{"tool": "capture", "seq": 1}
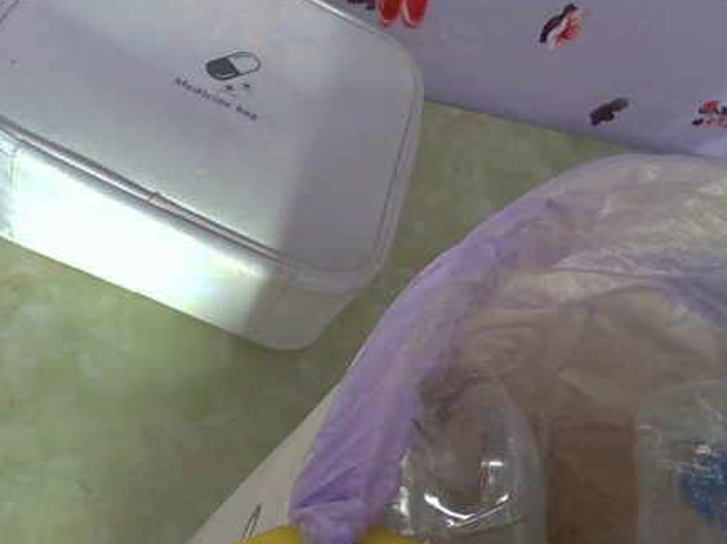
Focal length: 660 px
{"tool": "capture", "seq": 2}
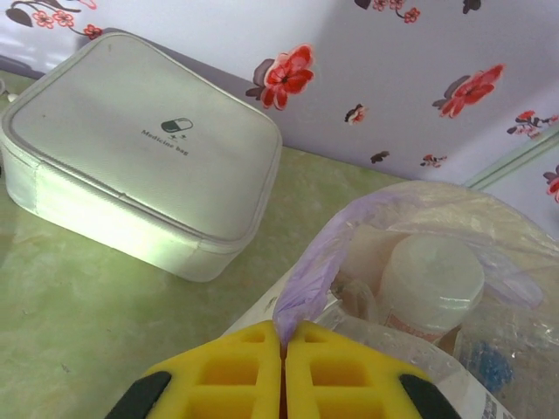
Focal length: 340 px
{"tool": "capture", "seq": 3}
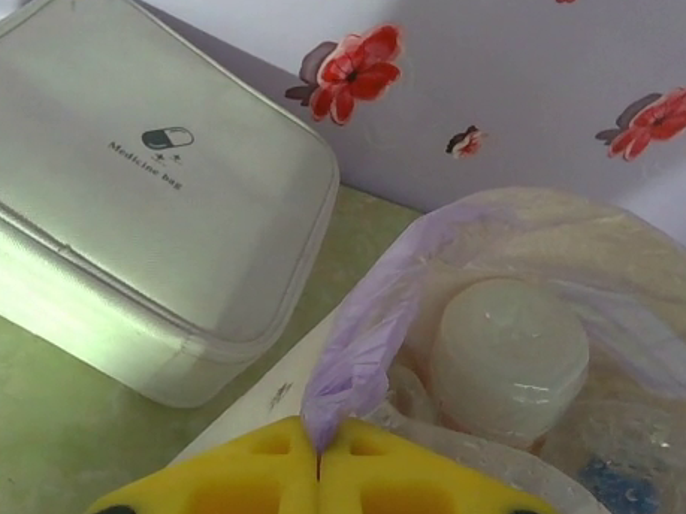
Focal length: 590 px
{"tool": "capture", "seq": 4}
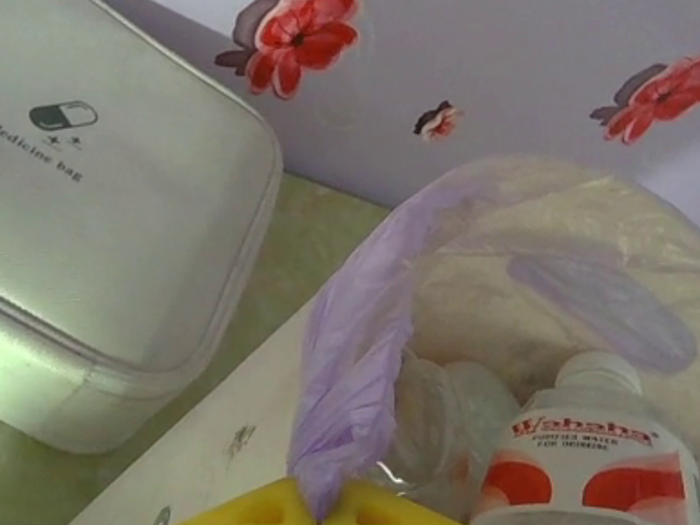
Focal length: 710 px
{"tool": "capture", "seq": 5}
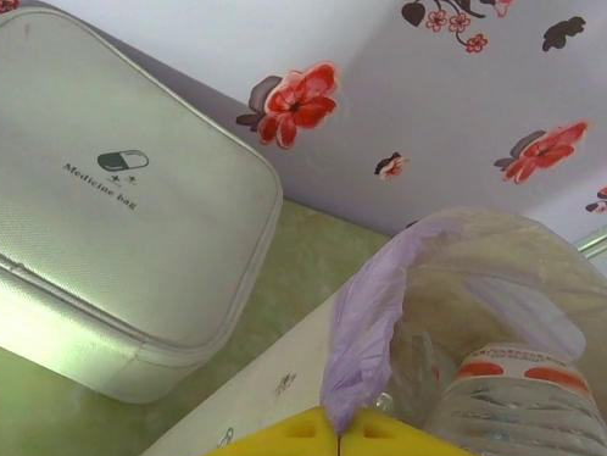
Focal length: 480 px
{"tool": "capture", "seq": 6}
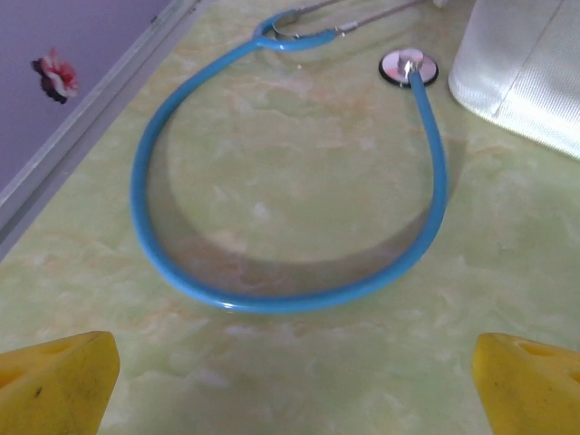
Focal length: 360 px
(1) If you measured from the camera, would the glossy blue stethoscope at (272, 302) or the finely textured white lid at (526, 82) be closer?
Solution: glossy blue stethoscope
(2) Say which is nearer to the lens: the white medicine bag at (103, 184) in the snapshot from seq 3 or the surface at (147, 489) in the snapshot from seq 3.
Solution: surface at (147, 489) in the snapshot from seq 3
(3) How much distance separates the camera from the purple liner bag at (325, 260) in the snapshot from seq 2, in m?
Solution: 0.109
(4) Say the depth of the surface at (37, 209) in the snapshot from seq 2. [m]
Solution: 0.340
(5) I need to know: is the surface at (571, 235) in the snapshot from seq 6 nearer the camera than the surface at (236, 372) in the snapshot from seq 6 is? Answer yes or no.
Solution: no
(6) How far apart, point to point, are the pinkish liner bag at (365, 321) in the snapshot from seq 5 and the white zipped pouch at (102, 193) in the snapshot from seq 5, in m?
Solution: 0.280
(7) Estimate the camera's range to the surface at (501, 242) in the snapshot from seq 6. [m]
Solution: 0.198
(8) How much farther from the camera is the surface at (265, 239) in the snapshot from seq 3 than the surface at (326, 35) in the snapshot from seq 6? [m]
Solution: 0.109
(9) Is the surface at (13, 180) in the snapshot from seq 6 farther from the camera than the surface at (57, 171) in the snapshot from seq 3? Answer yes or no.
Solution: no
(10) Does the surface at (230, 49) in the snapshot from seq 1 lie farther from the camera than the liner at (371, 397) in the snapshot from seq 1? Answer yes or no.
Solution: yes
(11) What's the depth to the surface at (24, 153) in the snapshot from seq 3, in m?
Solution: 0.323
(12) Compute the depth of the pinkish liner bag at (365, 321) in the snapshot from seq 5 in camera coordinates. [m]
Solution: 0.109
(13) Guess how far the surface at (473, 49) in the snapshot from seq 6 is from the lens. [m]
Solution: 0.230
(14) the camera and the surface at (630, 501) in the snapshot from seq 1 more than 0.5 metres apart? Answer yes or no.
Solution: no
